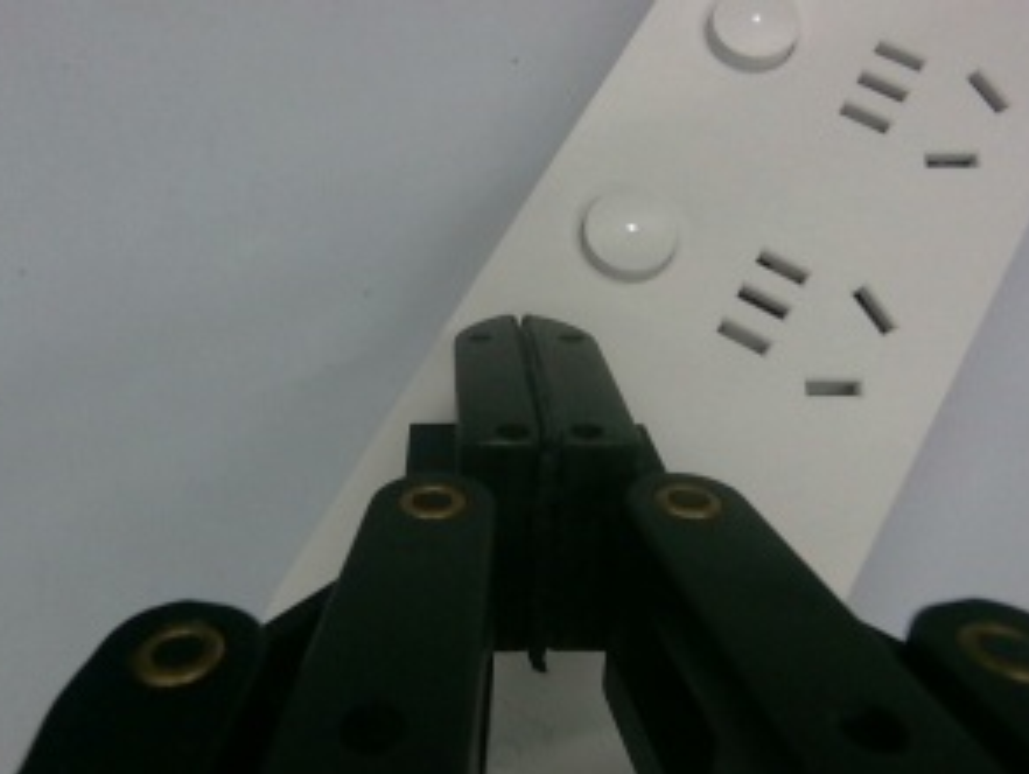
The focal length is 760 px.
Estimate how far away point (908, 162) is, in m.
0.116
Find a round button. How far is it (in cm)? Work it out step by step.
Pixel: (631, 232)
Edges: (579, 236), (677, 236)
Span in pixels = 677 − 579 = 98 px
True span ≈ 1.5 cm
Depth = focal length × true span / span in pixels = 760 × 1.5 / 98 = 11.6 cm
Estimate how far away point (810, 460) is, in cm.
10.6
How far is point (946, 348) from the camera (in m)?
0.109
